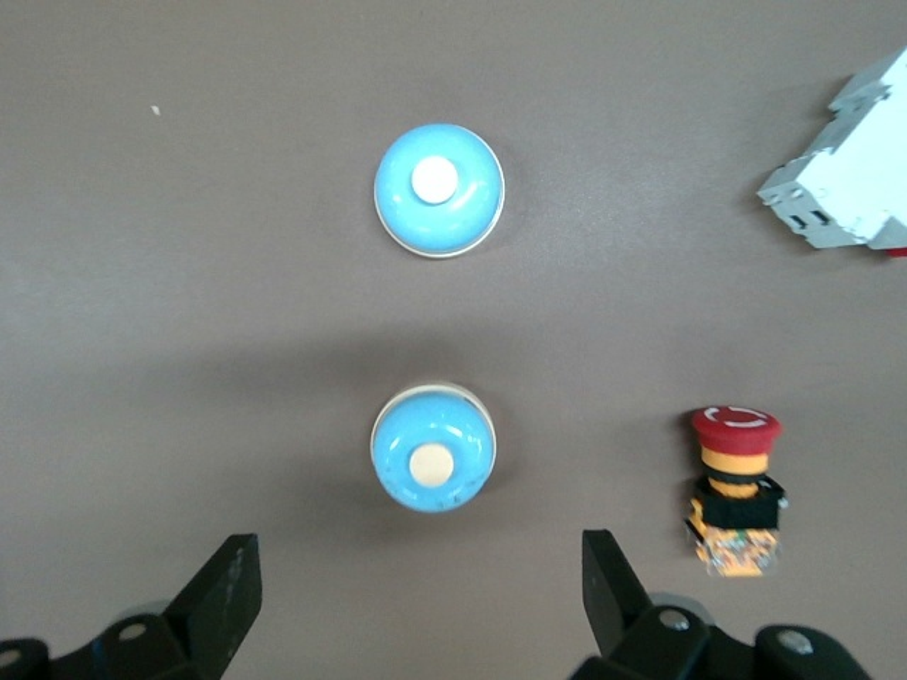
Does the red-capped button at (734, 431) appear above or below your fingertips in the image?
above
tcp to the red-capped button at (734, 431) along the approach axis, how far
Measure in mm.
90 millimeters
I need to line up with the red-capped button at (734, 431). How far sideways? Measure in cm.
right 14.1 centimeters
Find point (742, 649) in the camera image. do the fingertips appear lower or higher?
higher
